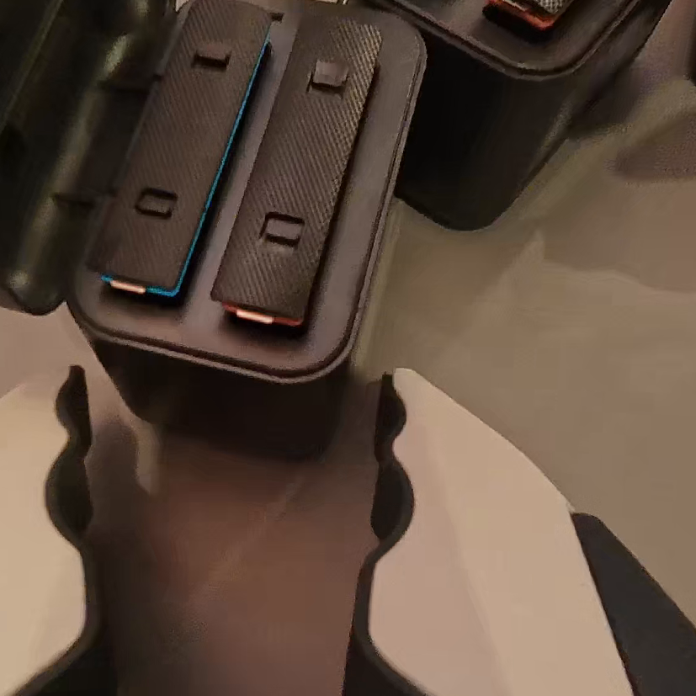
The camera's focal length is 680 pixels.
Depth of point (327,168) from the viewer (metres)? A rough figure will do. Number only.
0.11

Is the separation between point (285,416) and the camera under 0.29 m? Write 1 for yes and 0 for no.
1

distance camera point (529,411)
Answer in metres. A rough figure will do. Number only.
0.16

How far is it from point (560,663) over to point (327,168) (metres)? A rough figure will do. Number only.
0.08

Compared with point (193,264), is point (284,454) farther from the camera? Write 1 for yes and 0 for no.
1

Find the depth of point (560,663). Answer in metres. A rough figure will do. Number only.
0.07

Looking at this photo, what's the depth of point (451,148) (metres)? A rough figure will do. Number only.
0.15

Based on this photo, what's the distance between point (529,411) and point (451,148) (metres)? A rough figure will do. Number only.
0.06

